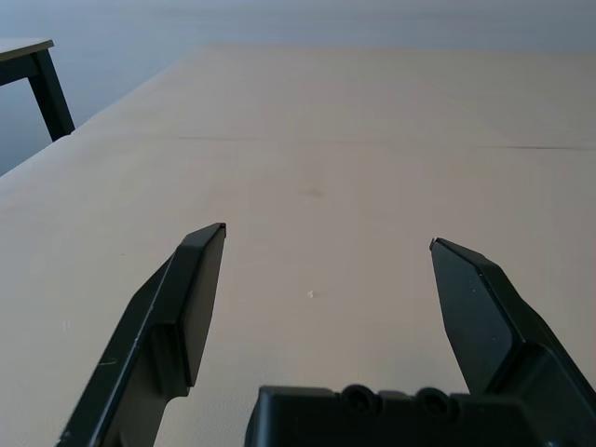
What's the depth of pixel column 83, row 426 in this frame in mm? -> 57mm
